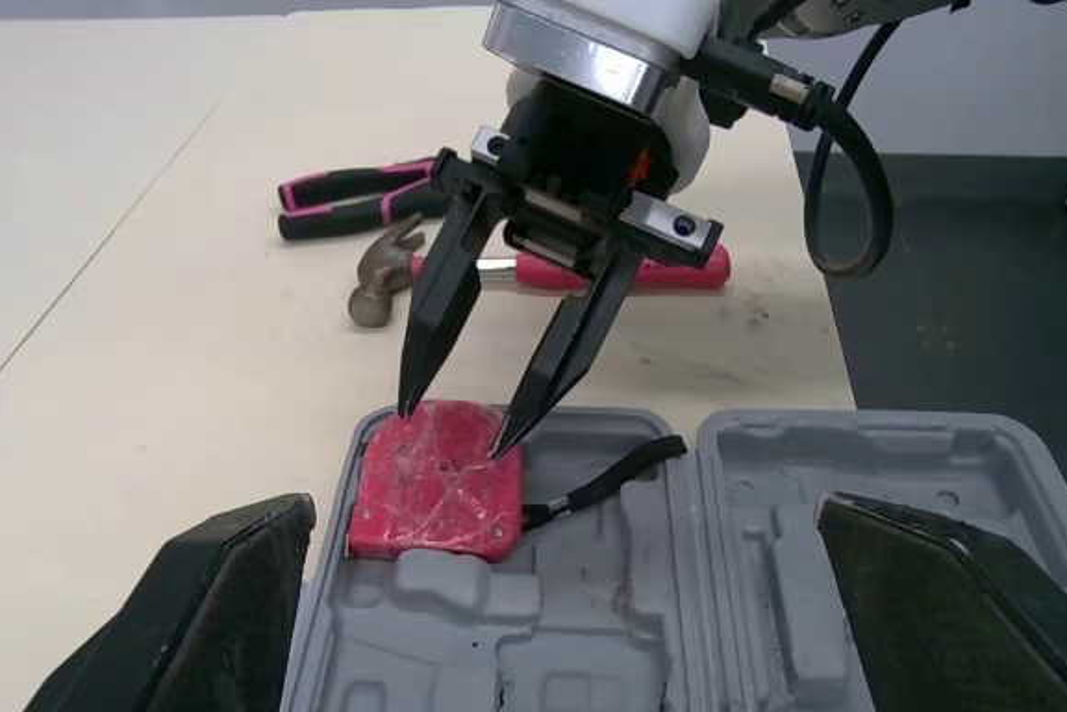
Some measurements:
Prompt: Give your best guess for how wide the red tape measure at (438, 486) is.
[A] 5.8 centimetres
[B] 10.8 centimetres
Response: A

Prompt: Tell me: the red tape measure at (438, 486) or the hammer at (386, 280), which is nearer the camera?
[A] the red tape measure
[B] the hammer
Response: A

